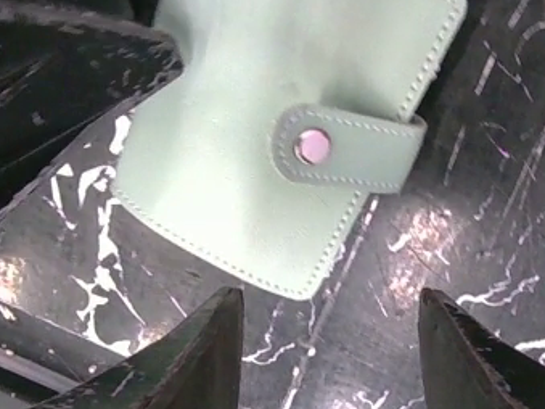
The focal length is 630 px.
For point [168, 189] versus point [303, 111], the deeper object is point [168, 189].
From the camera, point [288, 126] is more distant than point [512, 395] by 9 cm.
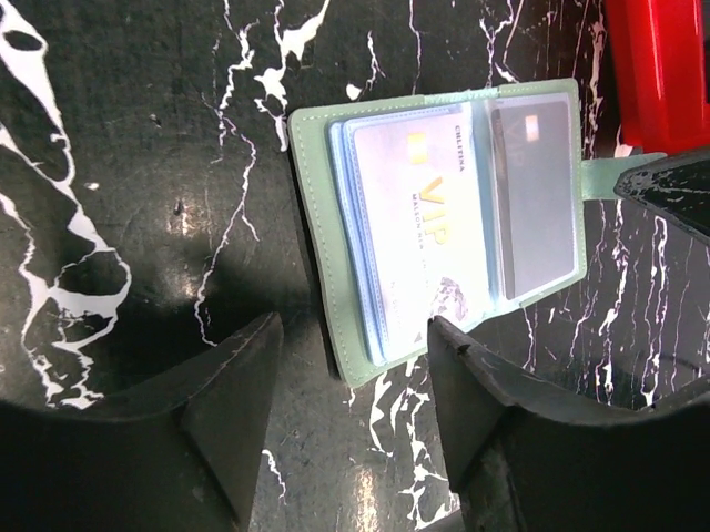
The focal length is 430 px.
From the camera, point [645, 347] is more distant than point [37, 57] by 19 cm.
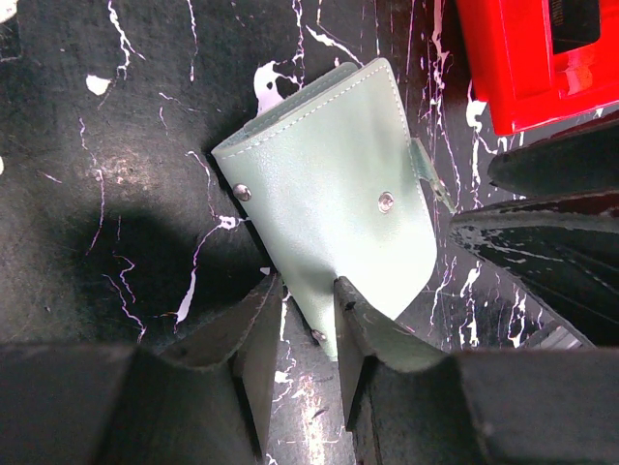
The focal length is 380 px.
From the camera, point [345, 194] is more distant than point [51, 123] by 4 cm.
